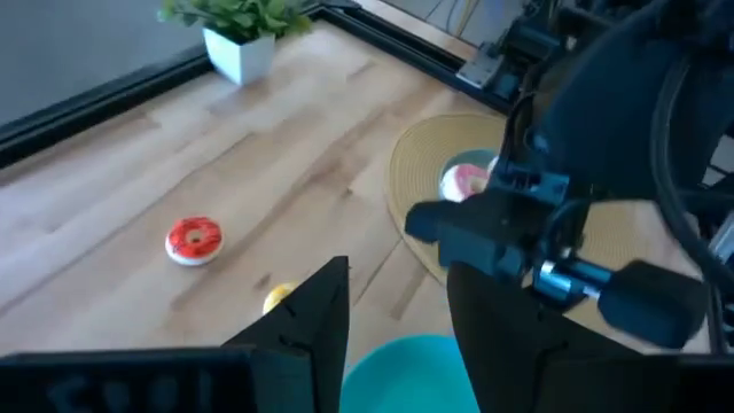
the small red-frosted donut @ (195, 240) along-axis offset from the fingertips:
10 in.
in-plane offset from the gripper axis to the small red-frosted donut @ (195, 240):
Left 8 in; down 4 in.
